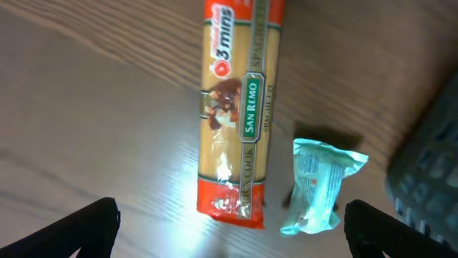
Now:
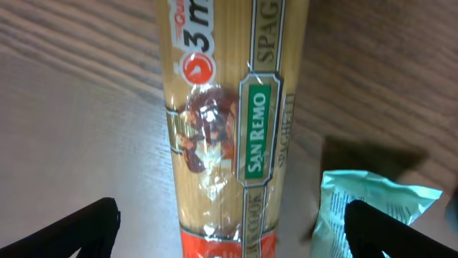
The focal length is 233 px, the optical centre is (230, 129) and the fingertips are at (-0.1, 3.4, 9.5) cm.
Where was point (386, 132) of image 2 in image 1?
[334, 121]
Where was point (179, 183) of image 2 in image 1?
[203, 140]
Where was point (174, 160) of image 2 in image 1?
[201, 124]
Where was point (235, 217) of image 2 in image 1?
[235, 165]
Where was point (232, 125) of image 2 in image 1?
[238, 101]
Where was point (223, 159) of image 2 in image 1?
[231, 121]
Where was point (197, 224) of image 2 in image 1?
[211, 170]
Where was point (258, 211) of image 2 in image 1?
[251, 162]
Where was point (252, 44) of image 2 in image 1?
[249, 57]
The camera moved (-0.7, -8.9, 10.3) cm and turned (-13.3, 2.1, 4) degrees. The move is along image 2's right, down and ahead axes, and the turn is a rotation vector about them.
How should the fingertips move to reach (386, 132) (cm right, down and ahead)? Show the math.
In image 1: (334, 121)
Lens distortion: small
Corrected for the turn = (334, 121) rotated by (13.3, -2.1, -4) degrees = (325, 59)
Shift in y = 59 − 132 = -73 px
Pixels from centre = 59 − 129 = -70 px
Depth = (focal length × move down − pixels from centre × move ahead) / shift = (233 × (-8.9) − (-70) × 10.3) / (-73) = (-2073.7 − (-721)) / (-73) = -1352.7 / (-73) = 18.5 cm
Right of the camera = (x − centre x) × depth / focal length = (386 − 230) × 18.5 / 233 = 12.4 cm
Down from the camera = (y − centre y) × depth / focal length = (132 − 129) × 18.5 / 233 = 0.2 cm
Offset = (right, down, depth) − fingertips = (12.4, 0.2, 18.5) − (-0.1, 3.4, 9.5) = (12.5, -3.2, 9.0) cm
Between the fingers? no
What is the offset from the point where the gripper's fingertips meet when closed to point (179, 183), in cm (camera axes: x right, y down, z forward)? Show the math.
In image 1: (203, 140)
Lens distortion: small
Corrected for the turn = (203, 140) rotated by (13.3, -2.1, -4) degrees = (193, 88)
Shift in y = 88 − 183 = -95 px
Pixels from centre = 88 − 129 = -41 px
Depth = (focal length × move down − pixels from centre × move ahead) / shift = (233 × (-8.9) − (-41) × 10.3) / (-95) = (-2073.7 − (-422.3)) / (-95) = -1651.4 / (-95) = 17.4 cm
Right of the camera = (x − centre x) × depth / focal length = (179 − 230) × 17.4 / 233 = -3.8 cm
Down from the camera = (y − centre y) × depth / focal length = (183 − 129) × 17.4 / 233 = 4.0 cm
Offset = (right, down, depth) − fingertips = (-3.8, 4.0, 17.4) − (-0.1, 3.4, 9.5) = (-3.7, 0.6, 7.9) cm
Between the fingers? no
